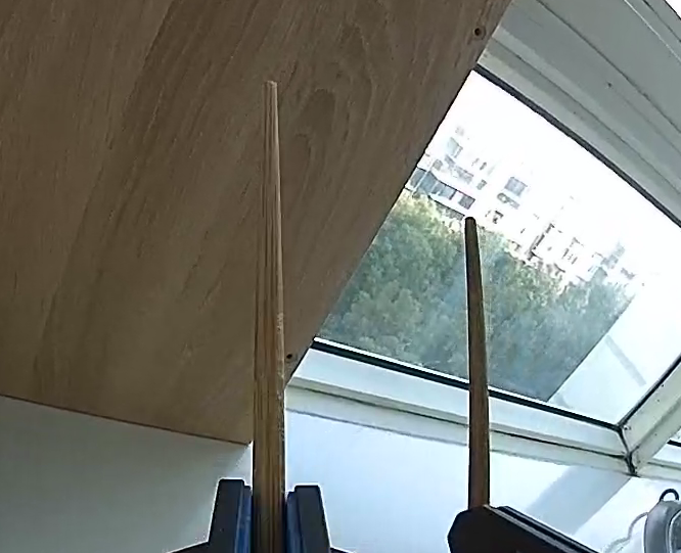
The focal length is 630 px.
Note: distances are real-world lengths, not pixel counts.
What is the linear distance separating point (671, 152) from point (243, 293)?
0.386m

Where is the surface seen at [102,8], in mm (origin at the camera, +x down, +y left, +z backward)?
(-135, 112, -276)

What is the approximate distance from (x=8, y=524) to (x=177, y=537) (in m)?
0.106

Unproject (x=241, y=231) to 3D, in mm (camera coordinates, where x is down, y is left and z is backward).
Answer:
(-27, 57, -368)

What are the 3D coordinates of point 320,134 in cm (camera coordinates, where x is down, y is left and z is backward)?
(-8.1, 1.0, -35.3)

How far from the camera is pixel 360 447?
0.535 meters

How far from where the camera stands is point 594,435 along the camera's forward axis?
79.5 cm

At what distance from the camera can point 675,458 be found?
934 mm

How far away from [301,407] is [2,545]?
0.295m

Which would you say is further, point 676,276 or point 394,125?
point 676,276

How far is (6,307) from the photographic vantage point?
335 millimetres

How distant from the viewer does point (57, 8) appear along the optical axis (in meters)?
0.267

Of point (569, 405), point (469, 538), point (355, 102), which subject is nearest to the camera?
point (469, 538)

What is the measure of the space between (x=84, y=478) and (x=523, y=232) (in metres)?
0.437

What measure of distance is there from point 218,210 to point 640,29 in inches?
12.95

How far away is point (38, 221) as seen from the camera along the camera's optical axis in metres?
0.318

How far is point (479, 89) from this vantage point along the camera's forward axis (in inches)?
18.94

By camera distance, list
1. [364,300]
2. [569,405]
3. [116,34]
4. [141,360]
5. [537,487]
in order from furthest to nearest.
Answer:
[569,405]
[537,487]
[364,300]
[141,360]
[116,34]

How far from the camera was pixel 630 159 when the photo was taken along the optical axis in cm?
51.8

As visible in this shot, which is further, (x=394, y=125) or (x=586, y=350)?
(x=586, y=350)

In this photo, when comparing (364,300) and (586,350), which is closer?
(364,300)

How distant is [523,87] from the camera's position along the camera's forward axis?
1.498 ft

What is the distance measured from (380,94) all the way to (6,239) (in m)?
0.226
